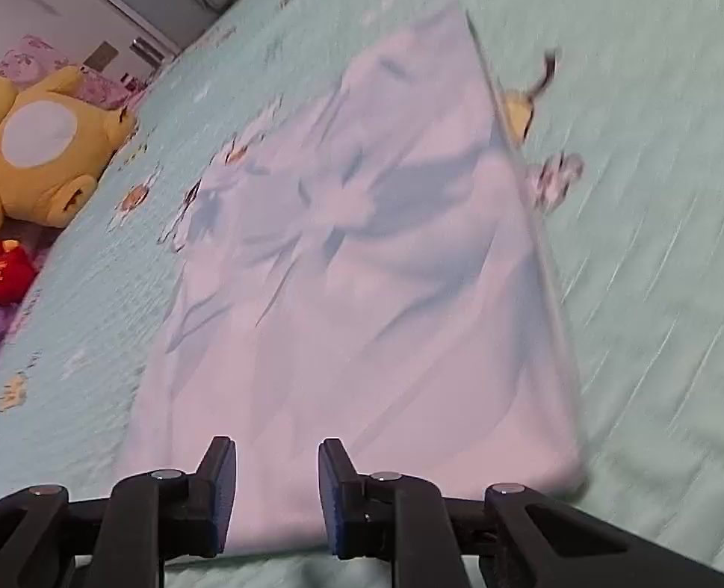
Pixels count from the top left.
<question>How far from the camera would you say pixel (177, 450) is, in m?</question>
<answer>Pixel (177, 450) appears at a camera distance of 0.261m.</answer>
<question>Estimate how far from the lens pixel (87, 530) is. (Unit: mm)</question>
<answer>Measured from the camera, pixel (87, 530) is 77mm away.</answer>
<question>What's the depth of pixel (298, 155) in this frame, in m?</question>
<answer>The z-distance from the camera to pixel (298, 155) is 0.380m.</answer>
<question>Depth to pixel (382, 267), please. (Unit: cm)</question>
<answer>Along the camera's viewing axis, pixel (382, 267) is 23.1cm out.</answer>
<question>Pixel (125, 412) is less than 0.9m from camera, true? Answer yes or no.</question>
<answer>yes</answer>
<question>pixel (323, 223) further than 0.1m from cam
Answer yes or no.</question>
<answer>yes</answer>
